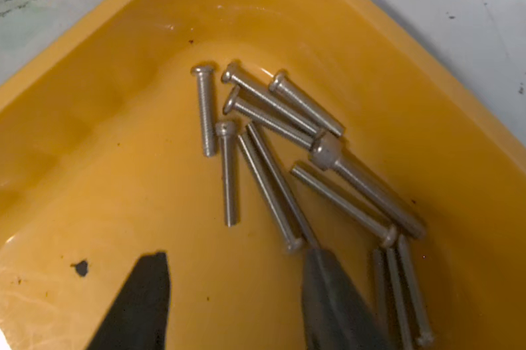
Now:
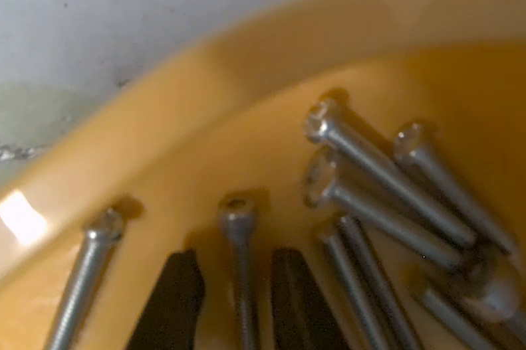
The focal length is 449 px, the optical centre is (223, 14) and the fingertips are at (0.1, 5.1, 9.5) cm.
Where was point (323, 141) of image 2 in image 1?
[229, 82]
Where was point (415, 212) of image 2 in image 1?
[284, 117]
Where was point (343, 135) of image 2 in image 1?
[240, 78]
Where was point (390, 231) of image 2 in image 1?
[270, 126]
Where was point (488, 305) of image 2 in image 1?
[323, 157]
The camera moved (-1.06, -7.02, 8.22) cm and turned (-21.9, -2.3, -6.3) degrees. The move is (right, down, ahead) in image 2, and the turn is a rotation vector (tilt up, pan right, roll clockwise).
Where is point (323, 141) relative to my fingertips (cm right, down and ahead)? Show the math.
In image 1: (229, 82)
Lens distortion: small
Corrected for the turn = (229, 82) rotated by (21.9, 2.3, 6.3) degrees = (249, -90)
Parallax in y = -90 - 141 = -231 px
Pixels from centre = -90 - 14 = -104 px
Depth = (focal length * move down - pixels from centre * move ahead) / parallax = (449 * (-7.02) - (-104) * 8.22) / (-231) = (-3151.98 - (-854.88)) / (-231) = -2297.1 / (-231) = 9.9 cm
Right of the camera ≈ 2.2 cm
Down from the camera ≈ 2.6 cm
Offset = (right, down, depth) - fingertips = (2.2, 2.6, 9.9) - (0.1, 5.1, 9.5) = (2.1, -2.5, 0.4) cm
Is that point where the fingertips would close? no
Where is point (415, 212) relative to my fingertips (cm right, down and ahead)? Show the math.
In image 1: (284, 117)
Lens distortion: small
Corrected for the turn = (284, 117) rotated by (21.9, 2.3, 6.3) degrees = (299, -49)
Parallax in y = -49 - 212 = -261 px
Pixels from centre = -49 - 14 = -63 px
Depth = (focal length * move down - pixels from centre * move ahead) / parallax = (449 * (-7.02) - (-63) * 8.22) / (-261) = (-3151.98 - (-517.86)) / (-261) = -2634.12 / (-261) = 10.1 cm
Right of the camera ≈ 4.3 cm
Down from the camera ≈ 4.2 cm
Offset = (right, down, depth) - fingertips = (4.3, 4.2, 10.1) - (0.1, 5.1, 9.5) = (4.2, -0.9, 0.6) cm
Is that point where the fingertips would close? maybe
